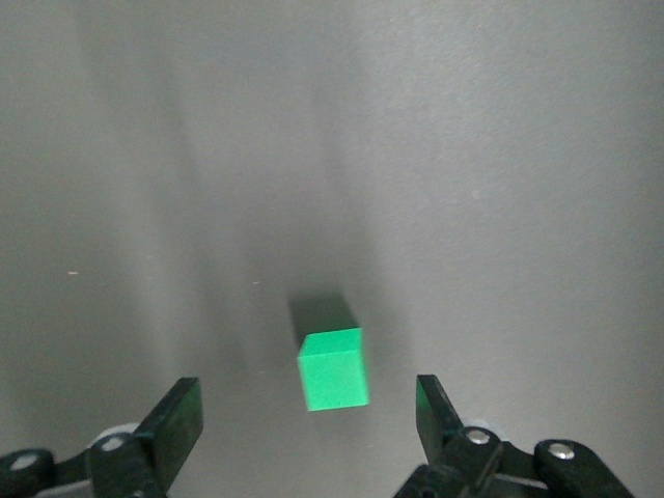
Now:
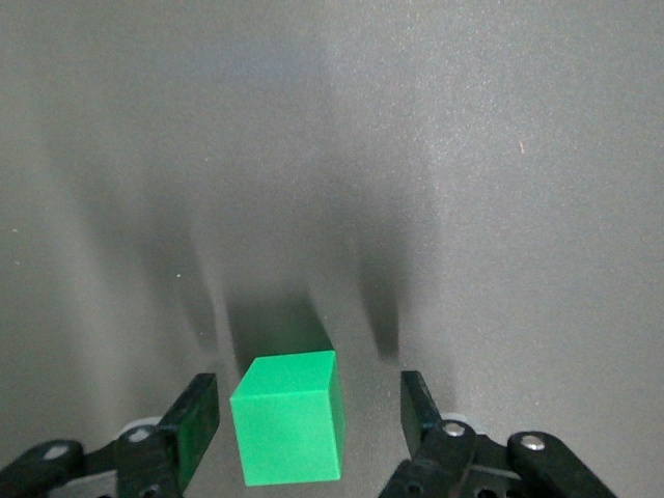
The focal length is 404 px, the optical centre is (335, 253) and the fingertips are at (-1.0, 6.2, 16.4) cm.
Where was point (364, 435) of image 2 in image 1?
[382, 382]
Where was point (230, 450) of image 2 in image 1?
[290, 395]
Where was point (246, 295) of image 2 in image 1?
[300, 293]
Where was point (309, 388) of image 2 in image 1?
[345, 349]
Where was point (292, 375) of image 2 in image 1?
[333, 343]
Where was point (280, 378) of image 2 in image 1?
[326, 345]
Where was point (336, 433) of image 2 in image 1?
[364, 377]
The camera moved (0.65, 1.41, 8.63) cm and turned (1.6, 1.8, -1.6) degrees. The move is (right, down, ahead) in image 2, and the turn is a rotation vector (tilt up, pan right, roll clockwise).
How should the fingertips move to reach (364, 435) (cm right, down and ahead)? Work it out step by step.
Match in image 1: (382, 382)
Lens distortion: small
Corrected for the turn = (382, 382) rotated by (-1.6, -1.8, 1.6) degrees = (366, 395)
Shift in y = 395 - 435 = -40 px
Pixels from centre = 395 - 253 = 142 px
Depth = (focal length · move down - pixels from centre · move ahead) / shift = (404 · 1.41 - 142 · 8.63) / (-40) = (569.64 - 1225.46) / (-40) = -655.82 / (-40) = 16.4 cm
Right of the camera = (x - centre x) · depth / focal length = (364 - 335) · 16.4 / 404 = 1.2 cm
Down from the camera = (y - centre y) · depth / focal length = (435 - 253) · 16.4 / 404 = 7.4 cm
Offset = (right, down, depth) - fingertips = (1.2, 7.4, 16.4) - (-1.0, 6.2, 16.4) = (2.2, 1.2, 0.0) cm
Is that point where the fingertips would close? maybe
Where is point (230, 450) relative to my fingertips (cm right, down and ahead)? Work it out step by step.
Match in image 1: (290, 395)
Lens distortion: small
Corrected for the turn = (290, 395) rotated by (-1.6, -1.8, 1.6) degrees = (272, 407)
Shift in y = 407 - 450 = -43 px
Pixels from centre = 407 - 253 = 154 px
Depth = (focal length · move down - pixels from centre · move ahead) / shift = (404 · 1.41 - 154 · 8.63) / (-43) = (569.64 - 1329.02) / (-43) = -759.38 / (-43) = 17.7 cm
Right of the camera = (x - centre x) · depth / focal length = (230 - 335) · 17.7 / 404 = -4.6 cm
Down from the camera = (y - centre y) · depth / focal length = (450 - 253) · 17.7 / 404 = 8.6 cm
Offset = (right, down, depth) - fingertips = (-4.6, 8.6, 17.7) - (-1.0, 6.2, 16.4) = (-3.6, 2.4, 1.3) cm
Is that point where the fingertips would close? no
